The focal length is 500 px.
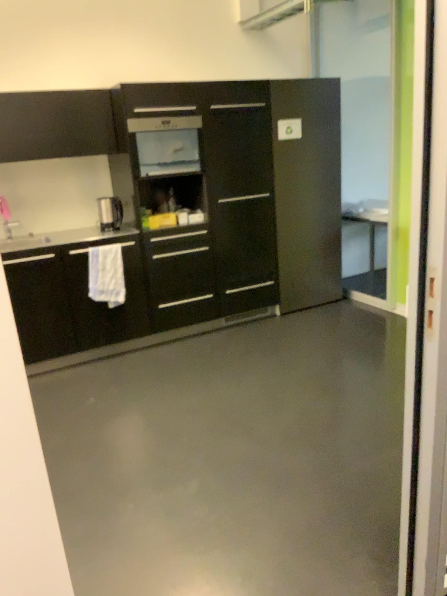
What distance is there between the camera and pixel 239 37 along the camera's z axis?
4.21 m

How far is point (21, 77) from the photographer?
354cm

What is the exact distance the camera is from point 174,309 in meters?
3.85

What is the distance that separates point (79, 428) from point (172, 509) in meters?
0.88

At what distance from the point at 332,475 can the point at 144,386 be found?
54.4 inches

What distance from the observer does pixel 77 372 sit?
11.2ft

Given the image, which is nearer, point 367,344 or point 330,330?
point 367,344

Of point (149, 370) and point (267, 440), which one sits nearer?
point (267, 440)

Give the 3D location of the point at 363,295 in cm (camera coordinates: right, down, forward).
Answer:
(123, 4, 437)

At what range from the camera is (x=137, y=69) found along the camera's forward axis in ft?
12.8

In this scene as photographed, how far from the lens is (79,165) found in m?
3.87

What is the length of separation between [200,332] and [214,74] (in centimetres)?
213

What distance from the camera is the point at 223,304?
13.3 ft

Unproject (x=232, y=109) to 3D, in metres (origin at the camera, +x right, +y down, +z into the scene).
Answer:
(0.08, -1.34, 3.69)

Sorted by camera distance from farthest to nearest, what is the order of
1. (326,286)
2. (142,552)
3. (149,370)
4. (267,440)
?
(326,286)
(149,370)
(267,440)
(142,552)

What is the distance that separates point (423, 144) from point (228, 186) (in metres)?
2.74

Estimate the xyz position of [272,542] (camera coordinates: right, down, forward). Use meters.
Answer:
(0.19, 0.93, 1.86)

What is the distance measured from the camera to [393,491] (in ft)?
6.73

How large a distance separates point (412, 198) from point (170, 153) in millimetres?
2592

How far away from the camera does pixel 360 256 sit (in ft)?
14.8

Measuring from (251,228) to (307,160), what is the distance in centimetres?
72

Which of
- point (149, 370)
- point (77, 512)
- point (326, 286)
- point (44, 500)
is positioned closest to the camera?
point (44, 500)

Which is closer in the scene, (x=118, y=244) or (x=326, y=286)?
(x=118, y=244)
